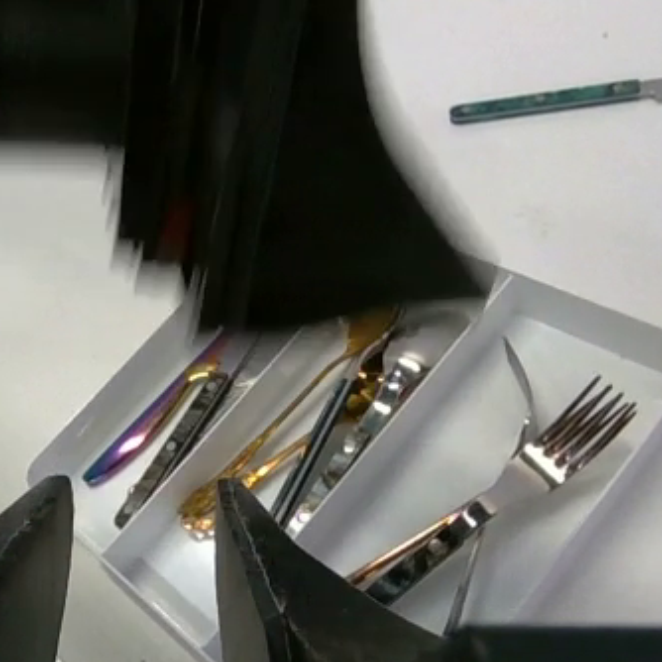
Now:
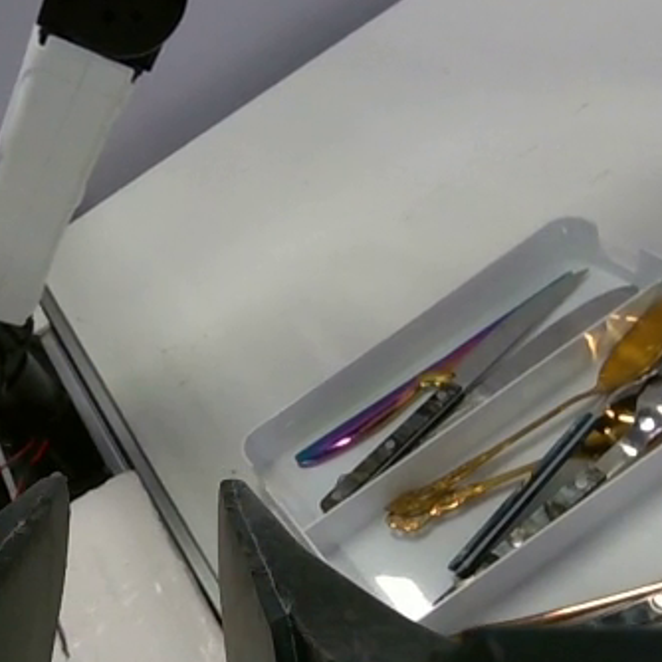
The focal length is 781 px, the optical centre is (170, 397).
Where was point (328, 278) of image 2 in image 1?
[84, 286]
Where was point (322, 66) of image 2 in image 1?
hidden
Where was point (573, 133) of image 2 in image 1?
hidden
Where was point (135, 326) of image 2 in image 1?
out of view
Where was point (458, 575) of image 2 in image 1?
hidden
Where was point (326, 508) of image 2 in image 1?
[120, 524]
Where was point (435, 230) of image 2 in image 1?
hidden
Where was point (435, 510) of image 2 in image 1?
hidden
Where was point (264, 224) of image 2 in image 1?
[12, 241]
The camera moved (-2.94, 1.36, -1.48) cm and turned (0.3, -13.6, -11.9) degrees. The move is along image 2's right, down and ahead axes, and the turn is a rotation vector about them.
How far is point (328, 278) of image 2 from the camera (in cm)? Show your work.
Same point in image 1: (84, 286)
Lens distortion: small
Corrected for the turn = (84, 286) rotated by (-0.3, 13.6, 11.9) degrees = (293, 293)
Parallax in x = 293 - 328 = -35 px
Pixels from centre = 293 - 170 = 123 px
Depth = (focal length * move right - pixels from centre * move ahead) / parallax = (781 * (-2.94) - 123 * (-1.48)) / (-35) = (-2296.14 - (-182.04)) / (-35) = -2114.1 / (-35) = 60.4 cm
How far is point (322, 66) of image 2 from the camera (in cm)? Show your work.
Same point in image 1: hidden, so can't triangulate
Depth by eye: about 79.6 cm
